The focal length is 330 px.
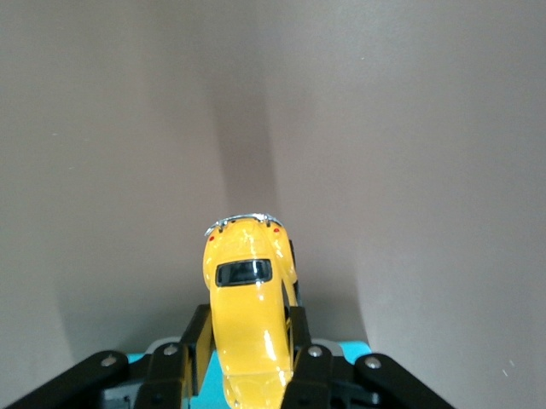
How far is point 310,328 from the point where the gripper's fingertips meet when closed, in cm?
18.7

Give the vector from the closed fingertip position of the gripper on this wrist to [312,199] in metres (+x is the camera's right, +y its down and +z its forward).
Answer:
(0.046, -0.065, 0.145)

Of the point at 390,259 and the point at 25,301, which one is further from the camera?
the point at 25,301

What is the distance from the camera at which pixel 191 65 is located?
0.989 ft

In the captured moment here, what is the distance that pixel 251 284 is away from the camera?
0.499 ft

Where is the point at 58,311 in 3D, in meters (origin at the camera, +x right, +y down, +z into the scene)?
(-0.247, 0.121, 0.373)

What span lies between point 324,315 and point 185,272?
0.15 metres

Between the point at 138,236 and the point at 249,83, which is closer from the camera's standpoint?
the point at 249,83

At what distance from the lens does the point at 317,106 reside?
11.52 inches

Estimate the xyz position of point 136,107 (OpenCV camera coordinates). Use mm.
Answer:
(-133, -95, 316)

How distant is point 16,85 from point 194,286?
0.27 m

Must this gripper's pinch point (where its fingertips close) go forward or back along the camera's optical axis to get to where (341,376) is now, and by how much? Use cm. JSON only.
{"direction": "back", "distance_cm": 5.4}

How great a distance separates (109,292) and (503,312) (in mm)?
397

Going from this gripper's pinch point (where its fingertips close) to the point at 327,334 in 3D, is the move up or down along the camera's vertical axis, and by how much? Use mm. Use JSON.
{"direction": "down", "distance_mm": 70}

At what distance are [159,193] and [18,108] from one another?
17.1cm

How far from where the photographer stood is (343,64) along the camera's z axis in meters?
0.28

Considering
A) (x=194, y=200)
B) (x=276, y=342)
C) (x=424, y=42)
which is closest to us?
(x=276, y=342)

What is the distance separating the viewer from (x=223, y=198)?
32.1 centimetres

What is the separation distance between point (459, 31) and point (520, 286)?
0.23 m

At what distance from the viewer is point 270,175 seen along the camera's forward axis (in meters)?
0.31

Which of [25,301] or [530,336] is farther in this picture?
[25,301]

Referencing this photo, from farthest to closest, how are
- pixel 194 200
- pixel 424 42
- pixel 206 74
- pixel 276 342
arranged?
pixel 194 200
pixel 206 74
pixel 424 42
pixel 276 342

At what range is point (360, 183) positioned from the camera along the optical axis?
0.984 ft

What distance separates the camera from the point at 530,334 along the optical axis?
0.996 feet

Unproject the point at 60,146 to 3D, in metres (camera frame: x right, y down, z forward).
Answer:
(-0.219, -0.060, 0.335)

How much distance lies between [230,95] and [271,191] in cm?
9.6

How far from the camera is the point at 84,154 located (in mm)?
333
